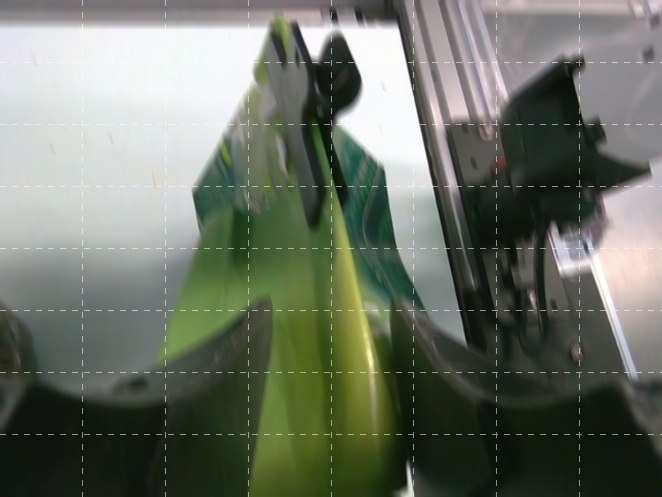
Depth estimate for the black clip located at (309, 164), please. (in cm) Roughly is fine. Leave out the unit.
15

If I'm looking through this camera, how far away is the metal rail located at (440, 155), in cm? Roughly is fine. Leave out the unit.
39

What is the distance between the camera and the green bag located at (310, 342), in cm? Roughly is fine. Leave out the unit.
14

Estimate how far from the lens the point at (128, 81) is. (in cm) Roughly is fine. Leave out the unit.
38

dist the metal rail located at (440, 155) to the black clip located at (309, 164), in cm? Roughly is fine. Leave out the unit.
27

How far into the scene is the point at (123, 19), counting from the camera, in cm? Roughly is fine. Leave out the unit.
41

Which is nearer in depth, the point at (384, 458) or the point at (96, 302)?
point at (384, 458)

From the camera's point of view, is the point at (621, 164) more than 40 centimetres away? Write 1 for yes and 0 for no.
0

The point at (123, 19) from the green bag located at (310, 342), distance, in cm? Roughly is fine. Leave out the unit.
43

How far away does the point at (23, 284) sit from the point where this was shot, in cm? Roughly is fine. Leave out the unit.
31

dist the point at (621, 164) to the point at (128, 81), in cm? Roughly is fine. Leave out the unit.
41

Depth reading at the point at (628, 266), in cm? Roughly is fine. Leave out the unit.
37

